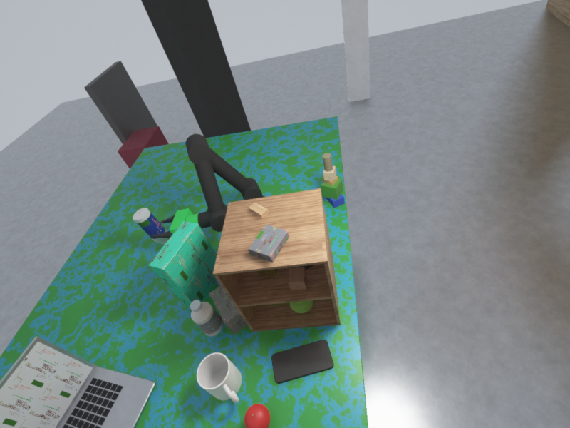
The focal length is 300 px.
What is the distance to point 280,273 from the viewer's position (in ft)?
2.66

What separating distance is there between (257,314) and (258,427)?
0.29 m

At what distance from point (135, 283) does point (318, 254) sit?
78.4 cm

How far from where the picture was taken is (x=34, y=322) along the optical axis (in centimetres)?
108.3

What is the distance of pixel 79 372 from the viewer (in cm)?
85.3

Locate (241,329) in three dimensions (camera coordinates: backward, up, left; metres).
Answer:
(-0.887, -0.336, 0.128)

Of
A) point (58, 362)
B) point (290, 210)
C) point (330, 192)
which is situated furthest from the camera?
point (330, 192)

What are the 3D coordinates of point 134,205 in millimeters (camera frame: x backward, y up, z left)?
(-1459, 43, 723)

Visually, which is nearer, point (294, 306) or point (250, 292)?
point (250, 292)

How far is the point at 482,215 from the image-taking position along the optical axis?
1809 millimetres

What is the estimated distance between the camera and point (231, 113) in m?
2.54

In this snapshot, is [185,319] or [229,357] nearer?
[229,357]

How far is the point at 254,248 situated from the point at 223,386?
1.121 ft

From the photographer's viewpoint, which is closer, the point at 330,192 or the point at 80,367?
the point at 80,367

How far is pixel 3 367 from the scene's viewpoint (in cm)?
98.0

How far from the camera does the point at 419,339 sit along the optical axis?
4.629ft

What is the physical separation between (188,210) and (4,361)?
75.9 cm

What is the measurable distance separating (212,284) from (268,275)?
0.29 meters

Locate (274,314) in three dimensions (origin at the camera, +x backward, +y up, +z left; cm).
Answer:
(-89.1, -29.5, 3.0)

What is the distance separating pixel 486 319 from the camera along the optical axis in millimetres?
1407

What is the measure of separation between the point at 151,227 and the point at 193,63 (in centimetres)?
131.3

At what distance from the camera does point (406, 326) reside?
146.3cm

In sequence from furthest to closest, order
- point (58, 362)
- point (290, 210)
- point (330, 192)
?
point (330, 192), point (58, 362), point (290, 210)
